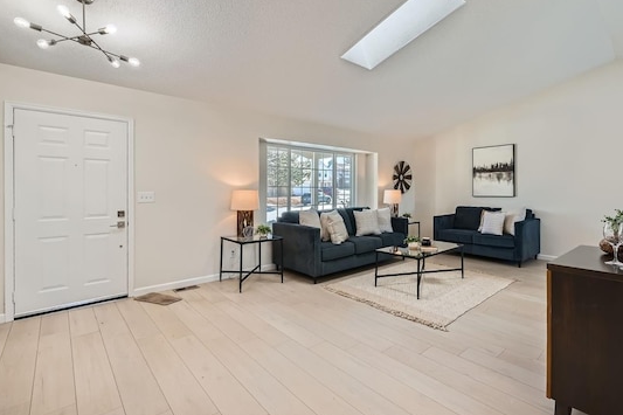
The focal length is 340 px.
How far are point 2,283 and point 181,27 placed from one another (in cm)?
270

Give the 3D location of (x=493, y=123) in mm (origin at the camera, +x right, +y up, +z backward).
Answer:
(3217, 1484, -5735)

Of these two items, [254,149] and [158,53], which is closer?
[158,53]

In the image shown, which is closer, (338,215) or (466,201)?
(338,215)

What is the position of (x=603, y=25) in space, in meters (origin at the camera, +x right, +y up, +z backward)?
(3.23, 2.02, -3.52)

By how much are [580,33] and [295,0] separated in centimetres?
336

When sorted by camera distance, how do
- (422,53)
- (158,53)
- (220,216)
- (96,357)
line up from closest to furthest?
1. (96,357)
2. (158,53)
3. (422,53)
4. (220,216)

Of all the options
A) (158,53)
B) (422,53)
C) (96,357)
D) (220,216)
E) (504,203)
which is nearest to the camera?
(96,357)

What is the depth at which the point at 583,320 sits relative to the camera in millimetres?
1552

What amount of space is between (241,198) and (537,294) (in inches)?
139

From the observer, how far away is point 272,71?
3.55 m

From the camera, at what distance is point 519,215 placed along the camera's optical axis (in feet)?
16.6

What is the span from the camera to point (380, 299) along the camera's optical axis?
348 cm

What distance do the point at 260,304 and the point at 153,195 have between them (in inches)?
66.4

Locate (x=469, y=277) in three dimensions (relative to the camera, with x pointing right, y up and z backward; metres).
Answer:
(2.02, -0.89, -4.24)

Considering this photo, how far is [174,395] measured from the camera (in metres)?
1.98

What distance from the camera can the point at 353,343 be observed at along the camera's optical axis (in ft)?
8.43

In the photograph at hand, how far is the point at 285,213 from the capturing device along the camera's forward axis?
4872 mm

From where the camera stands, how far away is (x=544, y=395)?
1890 mm

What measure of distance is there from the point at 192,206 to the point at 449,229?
4.15 meters

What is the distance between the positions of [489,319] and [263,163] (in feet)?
11.2

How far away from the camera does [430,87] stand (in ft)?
14.6

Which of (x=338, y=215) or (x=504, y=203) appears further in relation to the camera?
(x=504, y=203)
